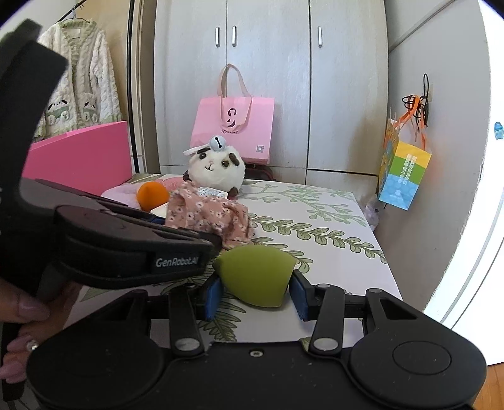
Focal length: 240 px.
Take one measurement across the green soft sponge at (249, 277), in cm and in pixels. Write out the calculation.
Physical size ≈ 3.6 cm
Edge pixels: (242, 301), (261, 244)
Size in the image = √((261 − 242)² + (301 − 244)²) = 60 px
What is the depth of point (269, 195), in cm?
32.0
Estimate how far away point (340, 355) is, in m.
0.05
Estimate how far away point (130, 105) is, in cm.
71.8
